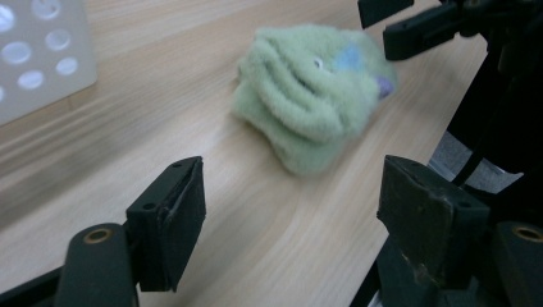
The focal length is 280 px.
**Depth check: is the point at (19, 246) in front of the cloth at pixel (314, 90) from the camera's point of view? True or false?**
true

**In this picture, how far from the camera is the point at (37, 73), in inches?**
4.6 in

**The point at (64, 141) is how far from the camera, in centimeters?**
13.0 cm

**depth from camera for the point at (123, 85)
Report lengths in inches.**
6.1 in

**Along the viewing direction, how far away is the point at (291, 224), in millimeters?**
151 mm

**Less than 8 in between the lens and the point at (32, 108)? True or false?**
true

